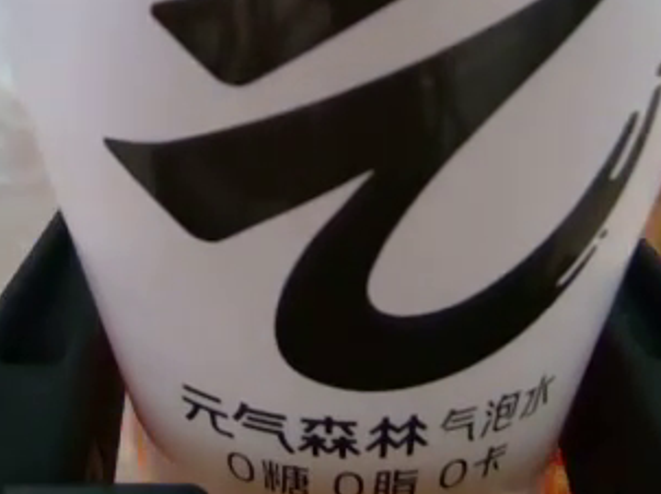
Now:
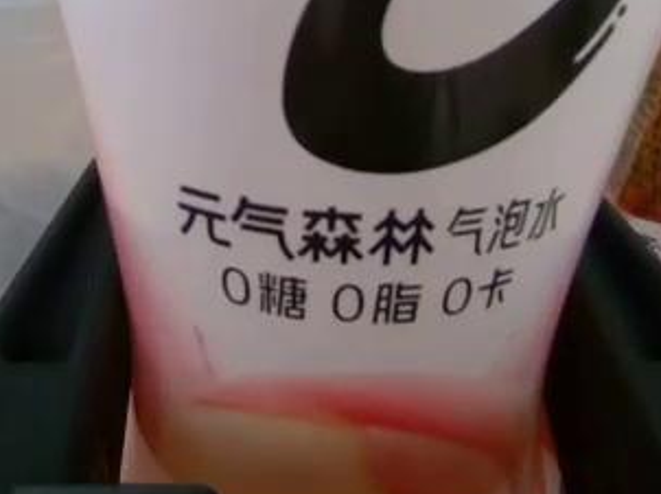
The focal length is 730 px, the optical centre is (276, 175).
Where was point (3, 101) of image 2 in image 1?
out of view
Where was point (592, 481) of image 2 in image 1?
on the gripper
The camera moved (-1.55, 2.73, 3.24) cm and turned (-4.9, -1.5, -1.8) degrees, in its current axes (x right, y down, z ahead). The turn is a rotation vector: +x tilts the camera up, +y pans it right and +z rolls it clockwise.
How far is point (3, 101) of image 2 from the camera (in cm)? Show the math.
In image 1: out of view, so can't triangulate
Estimated depth ≈ 19.1 cm
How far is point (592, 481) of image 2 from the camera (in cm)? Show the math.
In image 1: it moves with the camera, so can't triangulate
Estimated depth ≈ 8.5 cm
